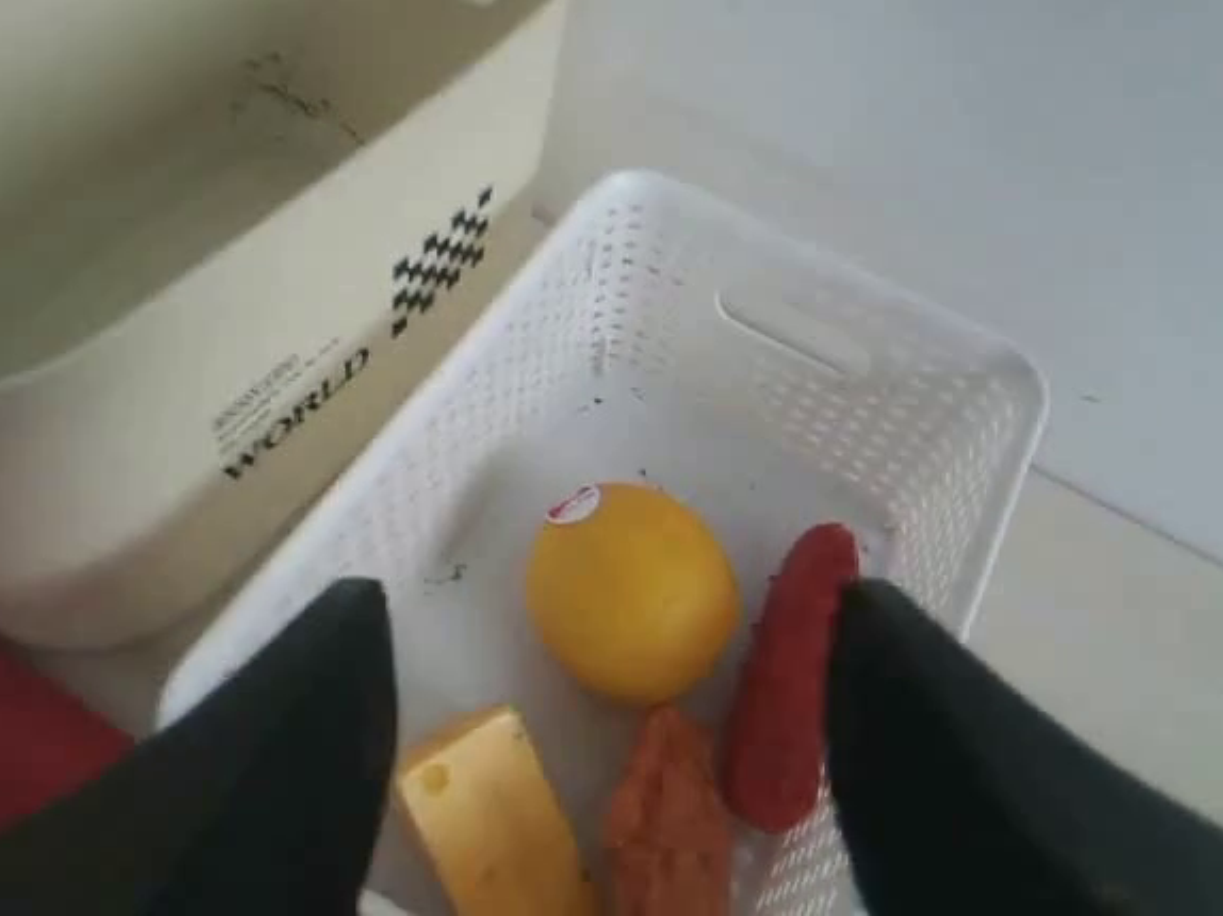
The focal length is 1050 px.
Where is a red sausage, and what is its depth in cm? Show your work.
Position in the image: (789, 672)
Opposite edges: (760, 830), (812, 530)
Apparent size = sqrt((812 - 760)^2 + (830 - 530)^2) = 304 px
Actual size ≈ 8.8 cm
Depth = focal length * actual size / apparent size = 1050 * 8.8 / 304 = 30.4 cm
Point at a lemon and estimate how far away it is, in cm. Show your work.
Position in the image: (629, 591)
Opposite edges: (565, 502), (695, 681)
Apparent size = sqrt((695 - 565)^2 + (681 - 502)^2) = 221 px
Actual size ≈ 6.0 cm
Depth = focal length * actual size / apparent size = 1050 * 6.0 / 221 = 28.5 cm
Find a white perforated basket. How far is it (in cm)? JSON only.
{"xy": [889, 384], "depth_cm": 32.8}
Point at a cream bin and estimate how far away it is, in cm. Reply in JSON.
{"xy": [186, 214], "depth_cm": 40.2}
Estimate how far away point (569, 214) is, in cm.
30.8
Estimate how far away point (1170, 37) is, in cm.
26.4
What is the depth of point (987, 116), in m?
0.303
